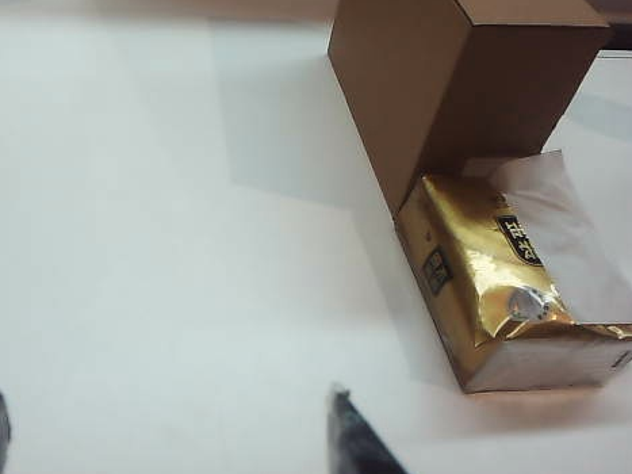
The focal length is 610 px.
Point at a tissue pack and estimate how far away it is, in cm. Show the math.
Pixel: (510, 336)
Edges: (446, 353), (537, 256)
Apparent size = √((537 - 446)² + (353 - 256)²) = 133 px
Real size ≈ 8.2 cm
Distance from the camera = focal length · real size / apparent size = 610 · 8.2 / 133 = 37.6 cm
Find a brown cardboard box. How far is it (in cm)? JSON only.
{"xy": [463, 45], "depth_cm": 37.3}
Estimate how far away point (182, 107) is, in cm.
55.8
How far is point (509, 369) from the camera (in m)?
0.366
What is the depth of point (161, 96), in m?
0.566
